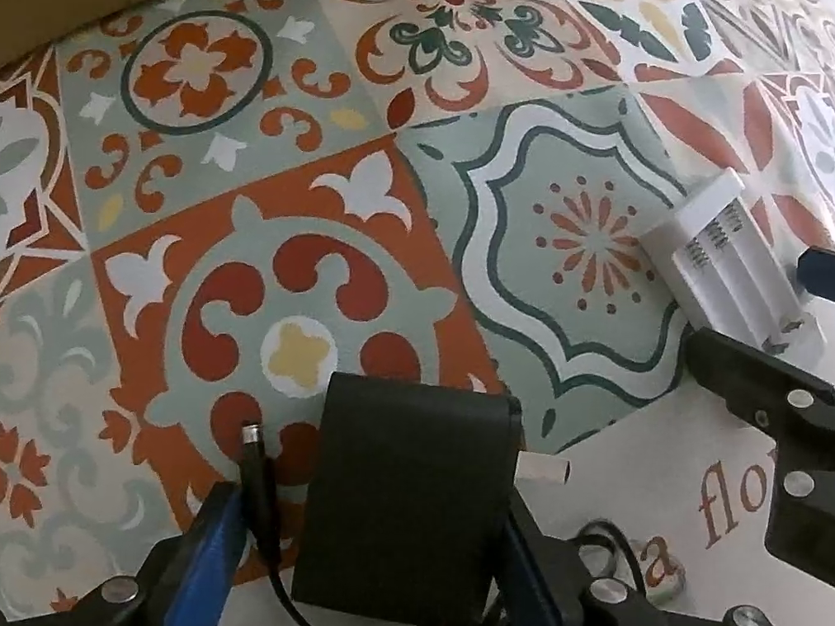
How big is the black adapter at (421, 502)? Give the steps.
Physical size ≈ 4.1 cm
Opposite edges: (310, 483), (506, 518)
Apparent size = √((506 - 310)² + (518 - 483)²) = 199 px
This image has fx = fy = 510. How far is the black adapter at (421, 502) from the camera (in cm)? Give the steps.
Depth = focal length × physical size / apparent size = 510 × 4.1 / 199 = 10.5 cm
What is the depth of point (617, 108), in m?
0.141
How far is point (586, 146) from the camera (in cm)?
14.0
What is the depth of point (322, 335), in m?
0.129
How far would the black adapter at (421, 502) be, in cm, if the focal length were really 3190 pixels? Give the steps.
Depth = focal length × physical size / apparent size = 3190 × 4.1 / 199 = 65.7 cm
